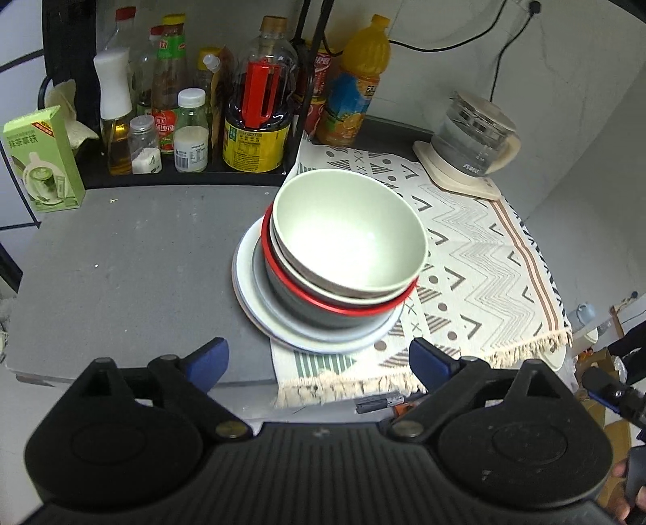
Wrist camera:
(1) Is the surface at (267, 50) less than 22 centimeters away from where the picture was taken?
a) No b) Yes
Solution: a
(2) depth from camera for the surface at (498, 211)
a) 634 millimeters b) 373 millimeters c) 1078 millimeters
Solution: a
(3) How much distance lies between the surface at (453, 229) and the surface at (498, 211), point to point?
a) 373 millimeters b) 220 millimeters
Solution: b
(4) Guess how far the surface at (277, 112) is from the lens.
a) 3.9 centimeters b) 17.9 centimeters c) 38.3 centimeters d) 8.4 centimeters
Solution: c
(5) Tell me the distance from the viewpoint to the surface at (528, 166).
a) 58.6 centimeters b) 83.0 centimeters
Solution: b
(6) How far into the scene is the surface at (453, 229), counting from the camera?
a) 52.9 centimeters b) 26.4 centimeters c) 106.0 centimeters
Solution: a
